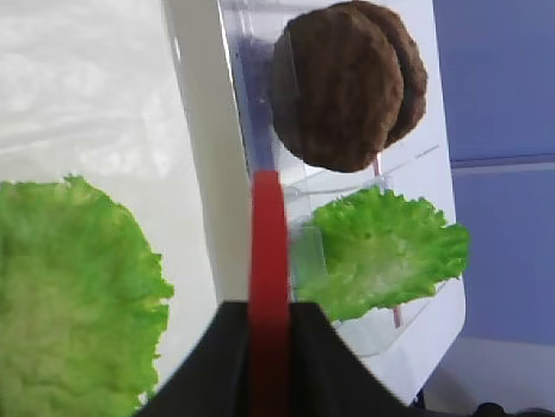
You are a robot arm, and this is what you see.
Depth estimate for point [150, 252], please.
9.6 inches
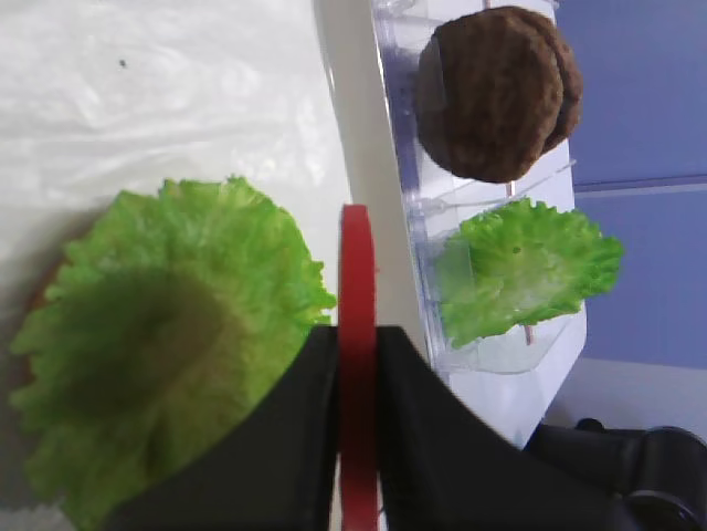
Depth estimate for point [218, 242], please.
7.1 inches
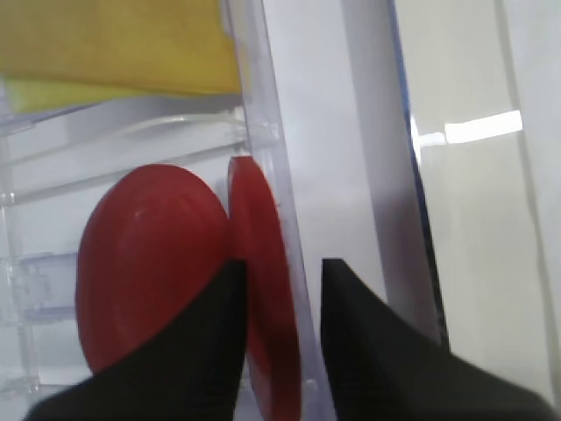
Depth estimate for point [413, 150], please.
6.4 inches
